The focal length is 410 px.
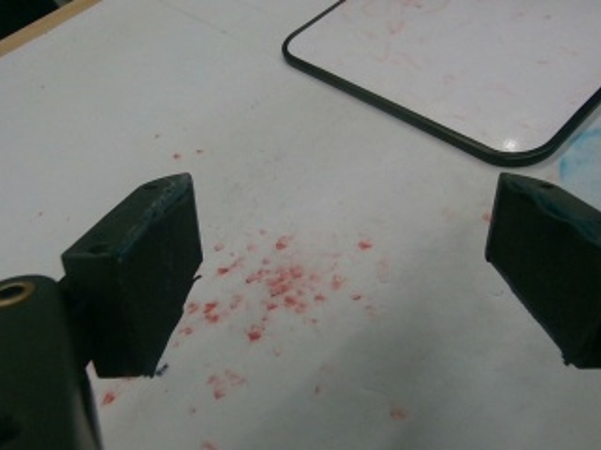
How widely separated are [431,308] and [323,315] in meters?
0.035

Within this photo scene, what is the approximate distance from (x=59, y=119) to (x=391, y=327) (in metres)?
0.235

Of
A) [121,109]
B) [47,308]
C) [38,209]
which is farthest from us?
[121,109]

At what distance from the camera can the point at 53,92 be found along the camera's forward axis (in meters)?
0.274

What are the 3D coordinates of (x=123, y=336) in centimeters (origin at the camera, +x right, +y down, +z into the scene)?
(-3.2, 2.0, 7.6)

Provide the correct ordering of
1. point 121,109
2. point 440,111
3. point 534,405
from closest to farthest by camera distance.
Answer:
point 534,405
point 440,111
point 121,109

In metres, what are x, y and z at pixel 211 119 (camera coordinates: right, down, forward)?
(-0.046, -0.056, 0.216)

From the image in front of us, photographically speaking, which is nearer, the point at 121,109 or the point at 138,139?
the point at 138,139

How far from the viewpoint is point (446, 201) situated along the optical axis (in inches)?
5.95

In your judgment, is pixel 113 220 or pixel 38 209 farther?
pixel 38 209

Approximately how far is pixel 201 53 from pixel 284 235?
0.521ft

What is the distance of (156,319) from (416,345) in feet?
0.258

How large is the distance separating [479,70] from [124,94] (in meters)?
0.201

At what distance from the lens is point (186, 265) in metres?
0.097

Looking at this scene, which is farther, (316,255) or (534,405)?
(316,255)

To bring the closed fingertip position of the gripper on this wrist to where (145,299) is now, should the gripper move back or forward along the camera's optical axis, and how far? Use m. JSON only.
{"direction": "back", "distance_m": 0.028}

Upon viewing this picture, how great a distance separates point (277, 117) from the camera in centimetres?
20.4

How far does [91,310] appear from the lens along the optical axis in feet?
0.245

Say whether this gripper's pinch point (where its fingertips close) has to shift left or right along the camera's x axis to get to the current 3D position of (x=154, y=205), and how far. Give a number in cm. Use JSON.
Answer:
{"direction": "left", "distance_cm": 4.2}

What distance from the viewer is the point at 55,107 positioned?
0.263m

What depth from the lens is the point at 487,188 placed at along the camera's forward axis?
0.491 ft

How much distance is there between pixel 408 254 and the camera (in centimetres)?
14.3

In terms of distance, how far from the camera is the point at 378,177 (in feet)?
0.544

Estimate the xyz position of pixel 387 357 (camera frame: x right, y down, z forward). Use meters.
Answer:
(0.027, 0.041, 0.124)

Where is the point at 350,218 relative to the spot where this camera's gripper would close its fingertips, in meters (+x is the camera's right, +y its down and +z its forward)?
(0.009, 0.002, 0.050)

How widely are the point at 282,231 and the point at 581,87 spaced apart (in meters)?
0.137

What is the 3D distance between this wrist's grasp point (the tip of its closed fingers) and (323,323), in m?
0.047
